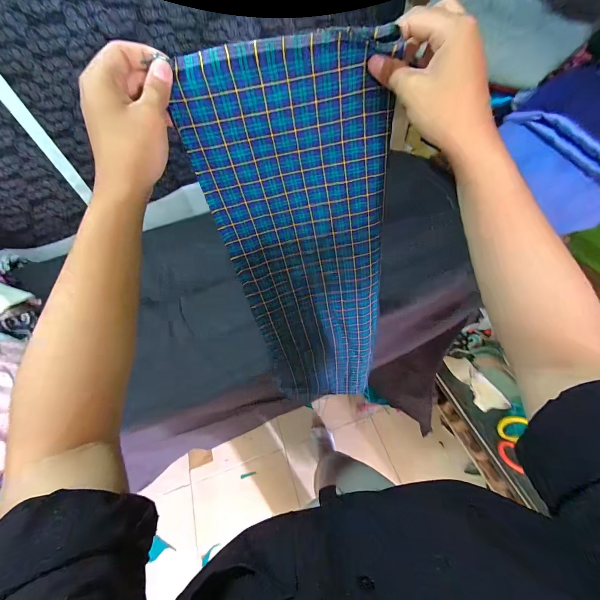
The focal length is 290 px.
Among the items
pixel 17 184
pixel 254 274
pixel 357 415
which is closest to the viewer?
pixel 254 274

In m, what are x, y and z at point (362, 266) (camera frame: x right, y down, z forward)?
(0.086, -0.046, 0.391)

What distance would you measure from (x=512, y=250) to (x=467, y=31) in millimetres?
164

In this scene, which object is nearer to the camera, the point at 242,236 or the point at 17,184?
the point at 242,236

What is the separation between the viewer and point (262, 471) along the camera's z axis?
1187 millimetres

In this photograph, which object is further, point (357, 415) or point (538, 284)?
point (357, 415)

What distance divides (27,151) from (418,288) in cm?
93.5

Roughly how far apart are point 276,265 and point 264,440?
1080 mm

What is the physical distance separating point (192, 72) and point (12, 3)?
23.16 inches

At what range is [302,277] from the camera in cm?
39.5

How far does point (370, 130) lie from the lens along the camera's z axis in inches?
11.20

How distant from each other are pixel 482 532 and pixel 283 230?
1.145ft

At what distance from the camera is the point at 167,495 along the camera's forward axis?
1.093 m

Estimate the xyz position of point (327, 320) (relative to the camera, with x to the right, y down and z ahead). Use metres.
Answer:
(0.045, 0.034, 0.466)

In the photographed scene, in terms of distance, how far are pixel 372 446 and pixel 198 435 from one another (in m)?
0.728

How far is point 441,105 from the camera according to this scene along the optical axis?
0.215 meters

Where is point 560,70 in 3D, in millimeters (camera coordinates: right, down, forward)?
(397, -351, 435)

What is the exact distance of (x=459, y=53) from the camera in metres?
0.203

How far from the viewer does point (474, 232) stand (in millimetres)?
251

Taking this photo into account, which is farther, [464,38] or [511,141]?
[511,141]

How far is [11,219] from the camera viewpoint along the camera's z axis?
0.736m

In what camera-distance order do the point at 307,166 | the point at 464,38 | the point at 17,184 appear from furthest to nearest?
1. the point at 17,184
2. the point at 307,166
3. the point at 464,38

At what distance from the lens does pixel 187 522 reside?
3.611 feet
